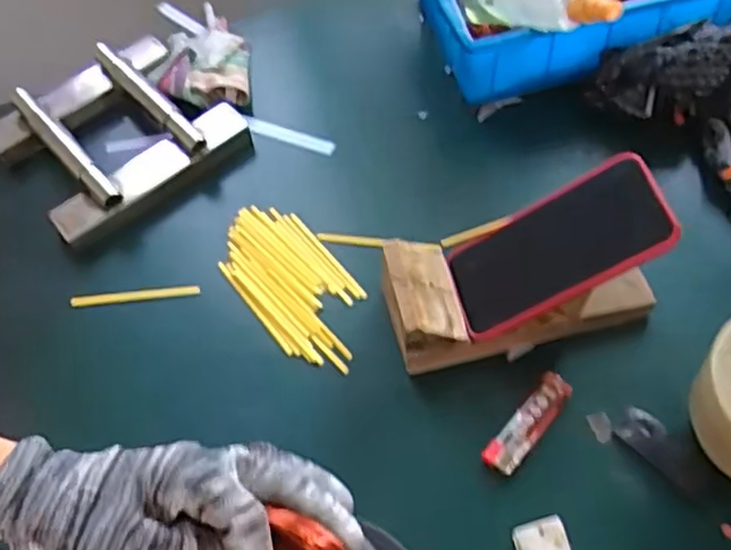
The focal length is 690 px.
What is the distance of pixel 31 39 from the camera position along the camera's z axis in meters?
1.087

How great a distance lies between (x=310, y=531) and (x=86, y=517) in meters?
0.098

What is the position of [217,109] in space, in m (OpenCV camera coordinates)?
(-0.140, -0.156, 0.655)

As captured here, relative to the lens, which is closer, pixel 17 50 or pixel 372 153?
pixel 372 153

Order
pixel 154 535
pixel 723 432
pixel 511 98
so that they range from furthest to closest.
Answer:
pixel 511 98
pixel 723 432
pixel 154 535

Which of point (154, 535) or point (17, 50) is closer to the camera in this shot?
point (154, 535)

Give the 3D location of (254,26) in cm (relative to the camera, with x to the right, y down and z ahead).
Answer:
(-12.6, -28.3, 79.1)

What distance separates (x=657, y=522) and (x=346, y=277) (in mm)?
293

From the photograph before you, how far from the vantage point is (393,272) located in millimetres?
512

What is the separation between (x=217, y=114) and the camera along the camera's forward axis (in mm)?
656

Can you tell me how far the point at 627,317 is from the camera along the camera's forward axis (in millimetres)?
546

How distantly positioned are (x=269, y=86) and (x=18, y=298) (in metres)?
0.367

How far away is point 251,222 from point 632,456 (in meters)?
0.361

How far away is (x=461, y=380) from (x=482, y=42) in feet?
0.982

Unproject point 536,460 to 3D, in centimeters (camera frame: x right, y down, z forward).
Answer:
(12.2, 13.3, 49.6)

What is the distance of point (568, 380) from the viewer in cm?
52.1

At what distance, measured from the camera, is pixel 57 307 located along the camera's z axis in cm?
61.4

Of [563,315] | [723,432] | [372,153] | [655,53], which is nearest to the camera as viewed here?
[723,432]

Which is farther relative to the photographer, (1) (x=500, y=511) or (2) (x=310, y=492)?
(1) (x=500, y=511)

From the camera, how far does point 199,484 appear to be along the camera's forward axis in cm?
31.1

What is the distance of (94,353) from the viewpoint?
2.059 feet

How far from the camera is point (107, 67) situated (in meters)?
0.673

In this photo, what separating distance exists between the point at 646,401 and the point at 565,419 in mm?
63
